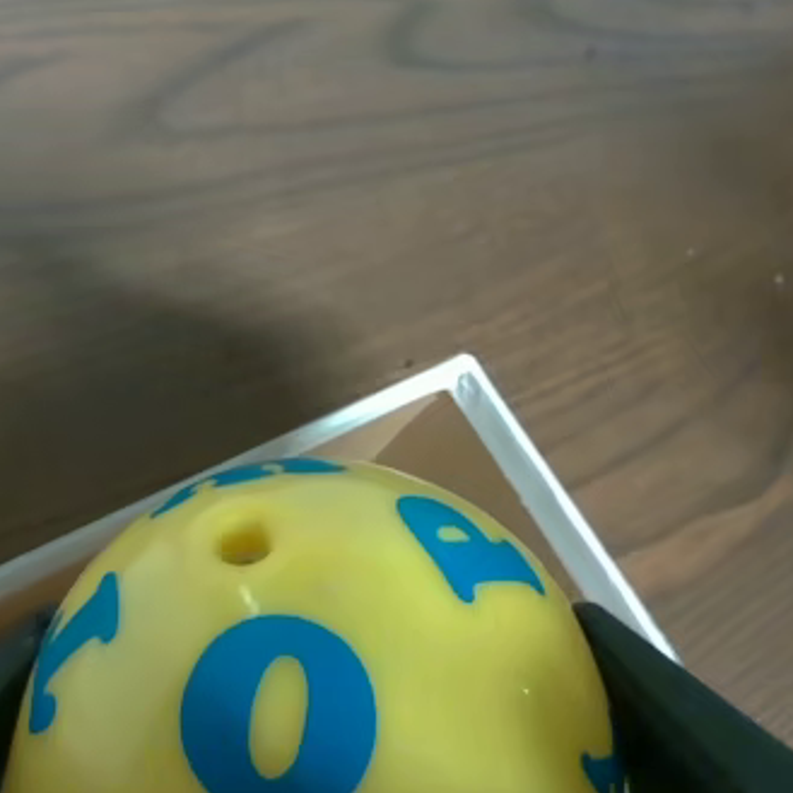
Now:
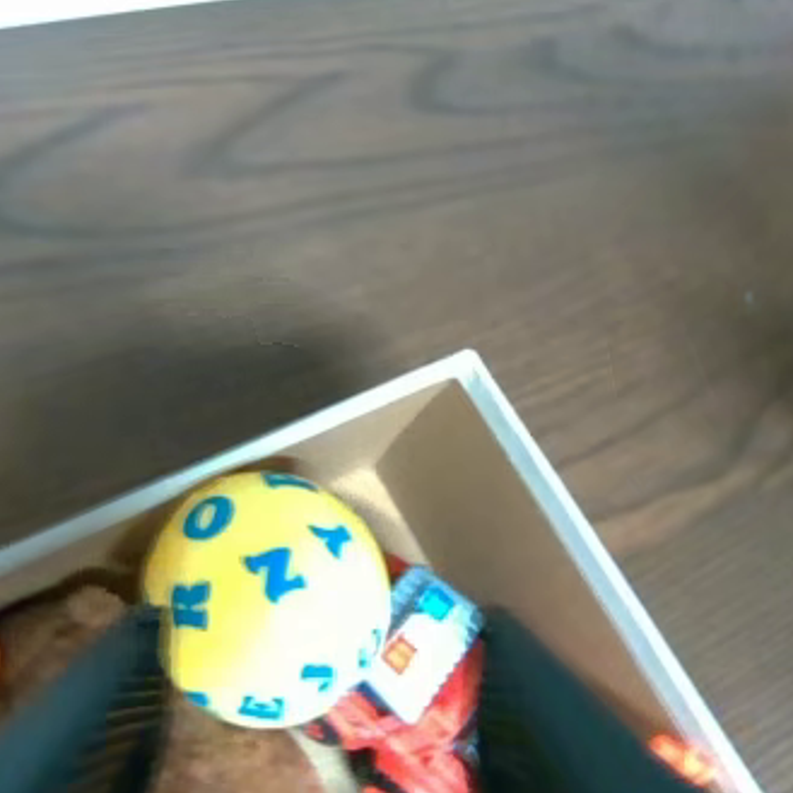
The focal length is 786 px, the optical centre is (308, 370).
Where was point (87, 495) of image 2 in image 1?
out of view
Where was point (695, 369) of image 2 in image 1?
[724, 366]
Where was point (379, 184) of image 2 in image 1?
[348, 150]
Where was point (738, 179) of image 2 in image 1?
[760, 146]
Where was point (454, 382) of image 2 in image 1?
[444, 394]
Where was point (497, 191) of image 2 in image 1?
[488, 159]
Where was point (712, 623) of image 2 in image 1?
[760, 675]
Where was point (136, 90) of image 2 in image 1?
[50, 38]
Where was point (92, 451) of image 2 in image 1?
out of view
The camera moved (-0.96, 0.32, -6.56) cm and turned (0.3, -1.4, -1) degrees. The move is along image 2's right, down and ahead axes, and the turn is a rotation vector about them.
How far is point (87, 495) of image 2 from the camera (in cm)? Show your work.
Same point in image 1: out of view, so can't triangulate
Depth by eye ≈ 29.4 cm
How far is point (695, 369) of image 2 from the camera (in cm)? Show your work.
Same point in image 1: (724, 366)
Lens distortion: small
Without the rotation = (724, 366) rotated by (-0.3, 1.4, 1) degrees = (749, 378)
Disparity in x = 749 − 695 = 54 px
Pixels from centre = 749 − 308 = 441 px
Depth = (focal length × move right − pixels from centre × move ahead) / disparity = (786 × (-0.96) − 441 × (-6.56)) / 54 = (-754.56 − (-2892.96)) / 54 = 2138.4 / 54 = 39.6 cm
